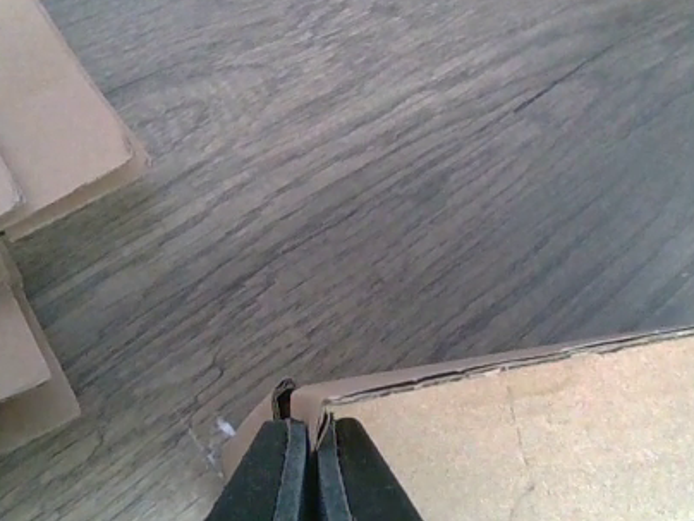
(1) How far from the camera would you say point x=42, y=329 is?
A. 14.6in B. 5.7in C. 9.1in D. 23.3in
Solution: C
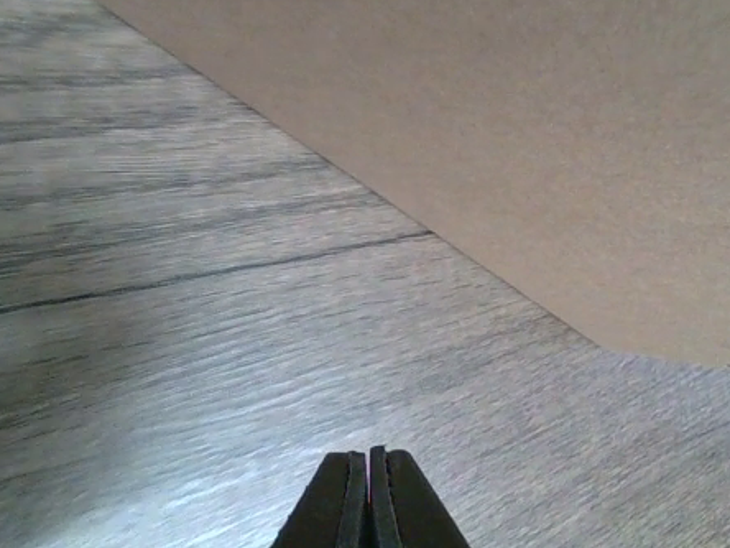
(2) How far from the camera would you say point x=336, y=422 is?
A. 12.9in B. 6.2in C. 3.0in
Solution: B
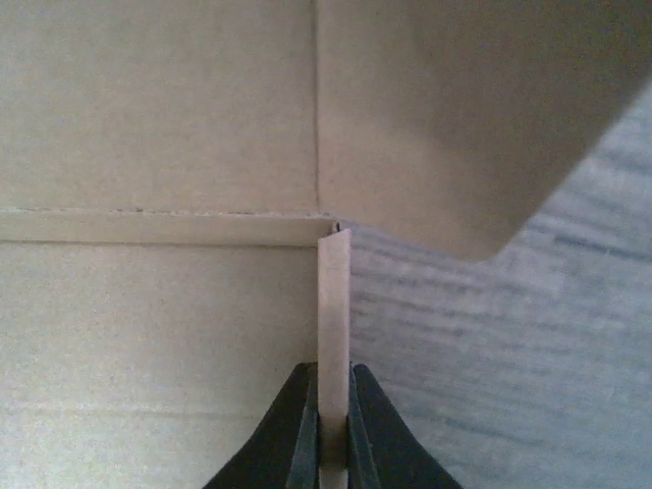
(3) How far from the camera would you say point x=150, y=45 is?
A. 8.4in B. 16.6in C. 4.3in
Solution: C
